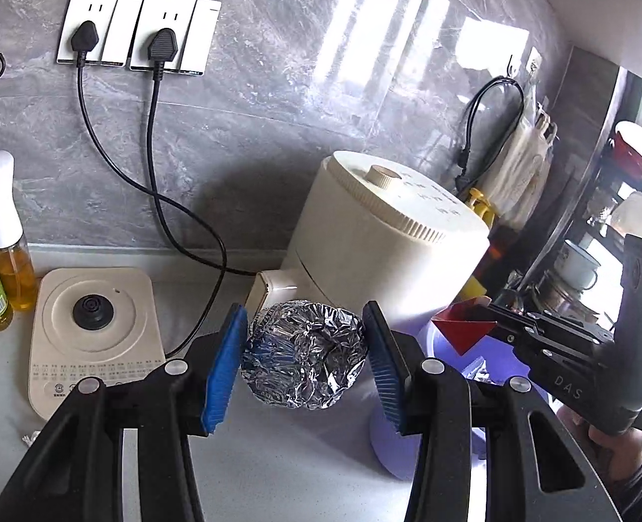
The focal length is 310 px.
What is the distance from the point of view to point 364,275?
0.29 metres

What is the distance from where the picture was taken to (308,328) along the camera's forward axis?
0.371 feet

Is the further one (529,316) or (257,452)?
(257,452)

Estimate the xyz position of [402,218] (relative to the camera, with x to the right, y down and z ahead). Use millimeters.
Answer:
(71, -36, 257)

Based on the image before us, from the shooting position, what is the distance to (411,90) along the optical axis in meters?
0.41

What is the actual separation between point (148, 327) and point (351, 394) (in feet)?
0.91

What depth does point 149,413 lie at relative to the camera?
0.207ft

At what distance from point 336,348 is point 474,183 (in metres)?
0.63

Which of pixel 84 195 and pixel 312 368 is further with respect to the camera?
pixel 84 195

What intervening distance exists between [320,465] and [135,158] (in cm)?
41.9

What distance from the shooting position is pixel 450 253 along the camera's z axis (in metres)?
0.27

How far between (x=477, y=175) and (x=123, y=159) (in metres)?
0.68

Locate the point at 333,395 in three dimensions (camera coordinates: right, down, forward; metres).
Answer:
(0.005, 0.053, 0.113)

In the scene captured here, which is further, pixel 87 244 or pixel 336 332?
pixel 87 244

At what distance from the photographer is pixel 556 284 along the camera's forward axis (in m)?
0.60

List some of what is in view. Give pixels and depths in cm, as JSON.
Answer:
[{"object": "pale speckled desk", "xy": [293, 470], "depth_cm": 27.9}]

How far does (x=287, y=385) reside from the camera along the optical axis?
4.35 inches

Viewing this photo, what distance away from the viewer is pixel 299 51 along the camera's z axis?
0.30 metres
